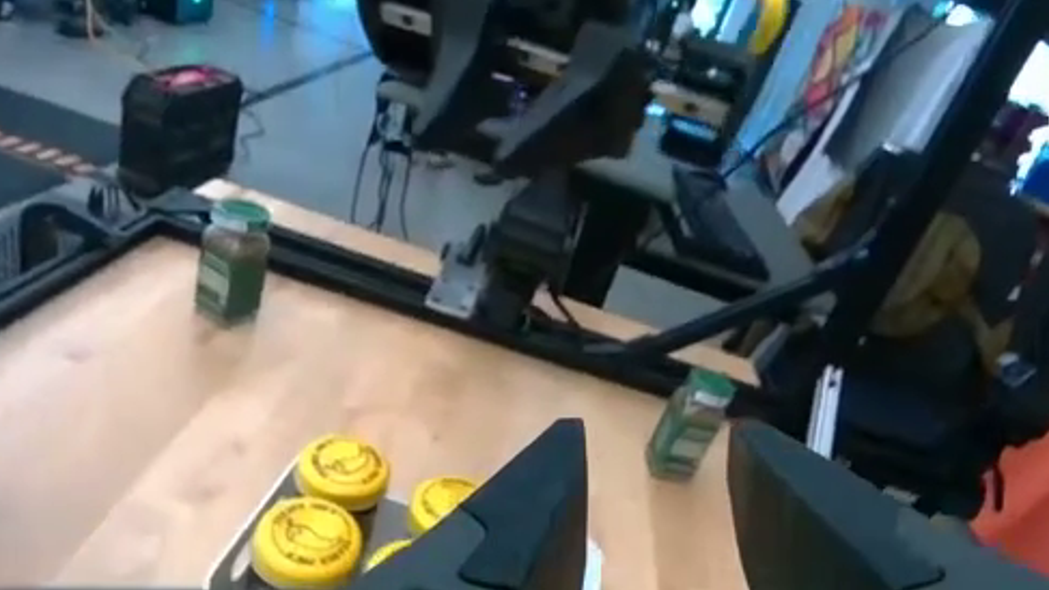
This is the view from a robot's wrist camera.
Give the depth of the green-lidded spice jar located at (235,244) relative to the camera. (in m) Format: JSON Answer: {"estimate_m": 0.591}
Length of the green-lidded spice jar located at (235,244) (longest side), in m? Format: JSON Answer: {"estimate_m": 0.112}
